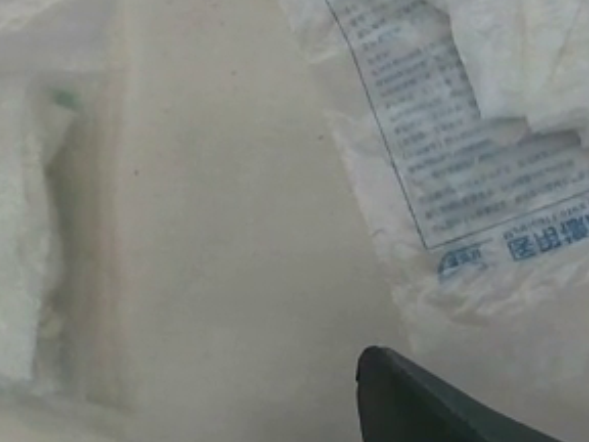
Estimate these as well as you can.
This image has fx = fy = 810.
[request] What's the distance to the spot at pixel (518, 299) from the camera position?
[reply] Looks like 19.1 centimetres.
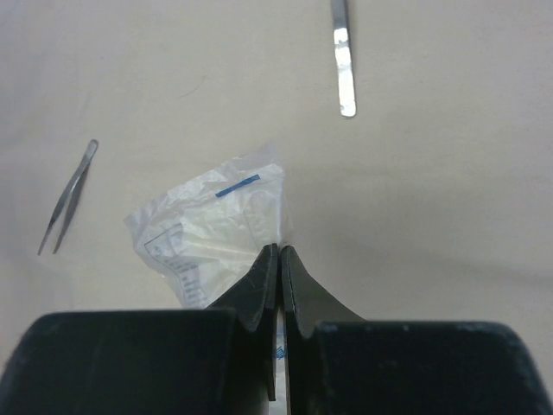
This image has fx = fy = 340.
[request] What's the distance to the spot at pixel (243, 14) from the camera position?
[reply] Looks like 26.2 centimetres.
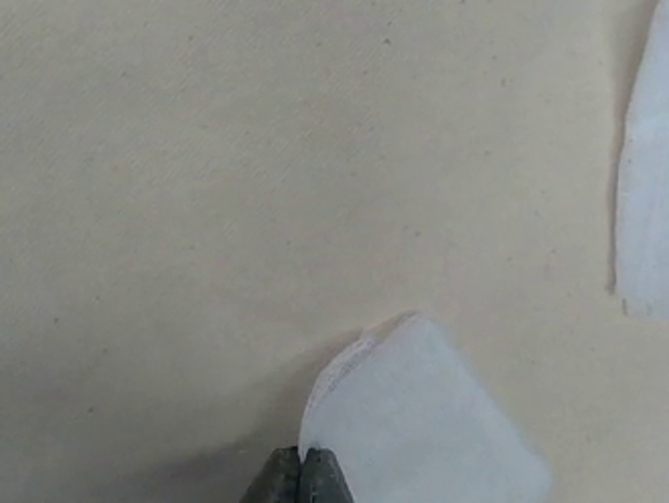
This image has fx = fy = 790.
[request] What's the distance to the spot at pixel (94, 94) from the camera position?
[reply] Looks like 12.3 centimetres.
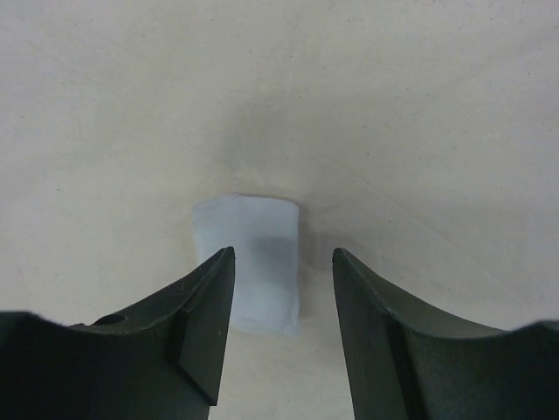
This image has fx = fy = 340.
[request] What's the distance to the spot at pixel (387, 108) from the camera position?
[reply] Looks like 14.5 centimetres.
